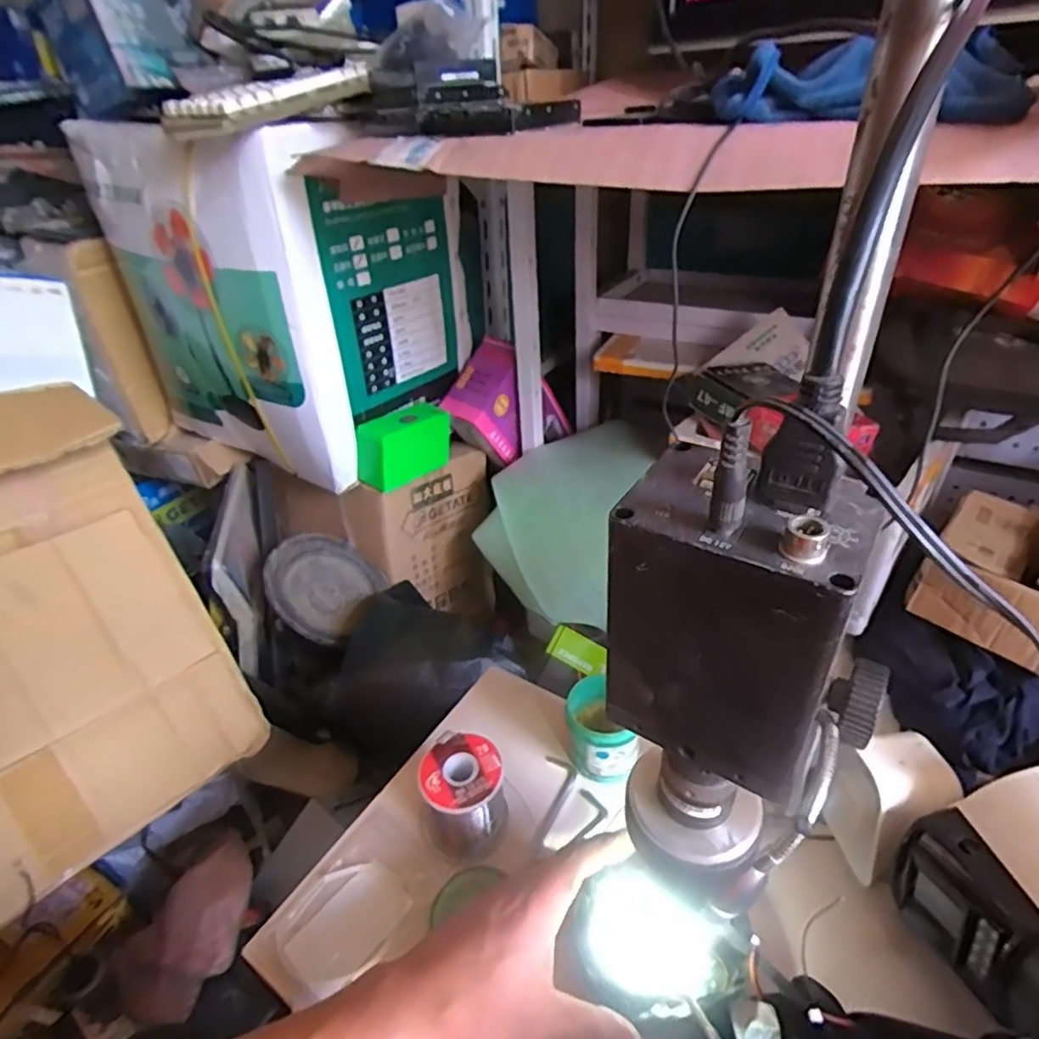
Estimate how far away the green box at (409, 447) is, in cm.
101.5
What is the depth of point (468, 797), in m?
0.438
